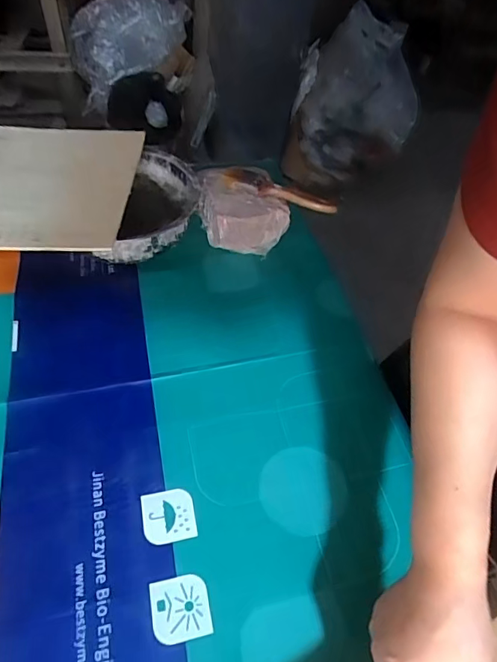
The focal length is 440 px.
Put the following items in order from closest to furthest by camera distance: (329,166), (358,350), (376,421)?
(376,421)
(358,350)
(329,166)

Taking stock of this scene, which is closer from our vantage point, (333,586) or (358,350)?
(333,586)

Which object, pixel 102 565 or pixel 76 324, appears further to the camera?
pixel 76 324

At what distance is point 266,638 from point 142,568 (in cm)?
12.6

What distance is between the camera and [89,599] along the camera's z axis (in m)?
0.393

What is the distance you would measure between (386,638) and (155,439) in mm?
289

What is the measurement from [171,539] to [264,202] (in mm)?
478

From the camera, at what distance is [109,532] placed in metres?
0.430

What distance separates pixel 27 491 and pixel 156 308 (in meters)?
0.267

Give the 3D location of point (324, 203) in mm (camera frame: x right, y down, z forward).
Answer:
(115, -194, 677)

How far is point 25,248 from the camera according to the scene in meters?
0.546

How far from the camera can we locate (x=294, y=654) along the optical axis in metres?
0.376

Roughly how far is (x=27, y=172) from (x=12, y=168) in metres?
0.023

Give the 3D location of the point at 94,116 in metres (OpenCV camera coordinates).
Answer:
(-0.859, -1.193, 2.500)

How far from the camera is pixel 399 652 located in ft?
0.954

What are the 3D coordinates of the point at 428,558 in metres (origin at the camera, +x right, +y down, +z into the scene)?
(0.126, 0.158, 0.307)

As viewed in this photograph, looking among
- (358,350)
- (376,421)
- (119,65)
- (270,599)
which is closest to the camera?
(270,599)

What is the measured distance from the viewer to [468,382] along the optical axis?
0.313 m

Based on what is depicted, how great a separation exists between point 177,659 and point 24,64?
248.3 cm

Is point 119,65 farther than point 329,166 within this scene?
Yes

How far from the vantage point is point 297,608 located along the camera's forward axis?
1.308 feet

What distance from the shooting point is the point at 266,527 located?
0.444 metres

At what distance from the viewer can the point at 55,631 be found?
0.377m
